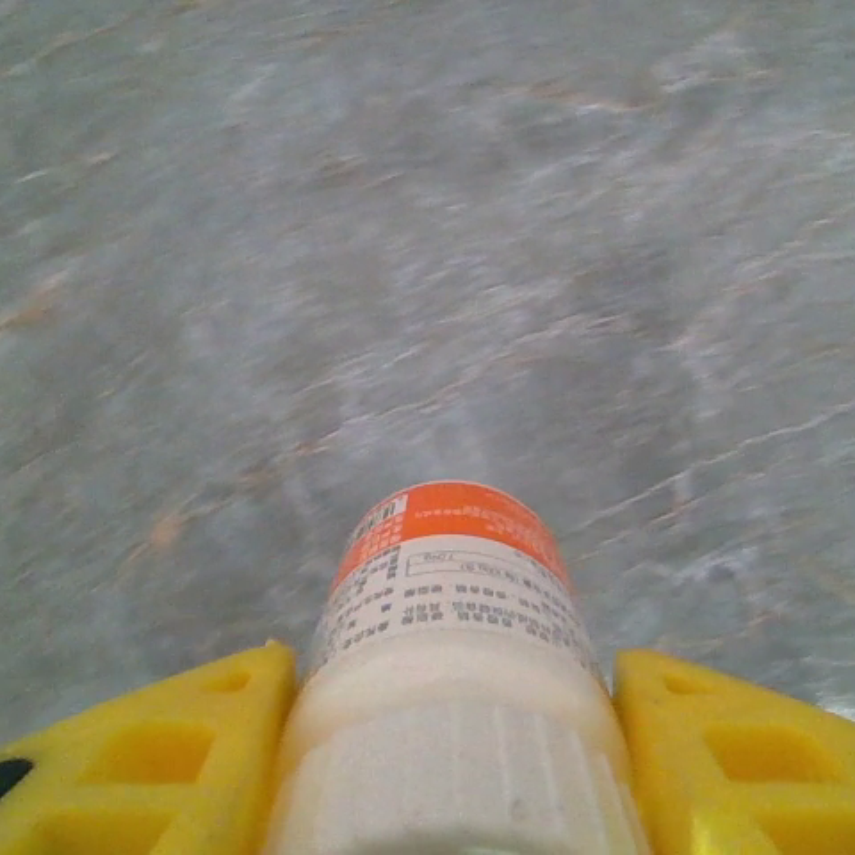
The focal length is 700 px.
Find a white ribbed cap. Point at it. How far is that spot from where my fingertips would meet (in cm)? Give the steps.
Where the fingertips would meet: at (462, 683), depth ≈ 9.3 cm
White ribbed cap: at (455, 775), depth ≈ 6.7 cm
Ahead = object depth - fingertip depth = 6.7 - 9.3 = -2.6 cm
Right of the fingertips ≈ -0.1 cm
Down from the fingertips ≈ -0.1 cm
Total distance = √(ahead² + right² + down²) = √((-2.6)² + (-0.1)² + (-0.1)²) = 2.6 cm
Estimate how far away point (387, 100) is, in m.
0.22
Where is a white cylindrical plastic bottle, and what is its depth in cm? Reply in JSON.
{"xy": [455, 729], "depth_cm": 7.2}
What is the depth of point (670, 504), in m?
0.23
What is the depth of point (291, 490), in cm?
25.8
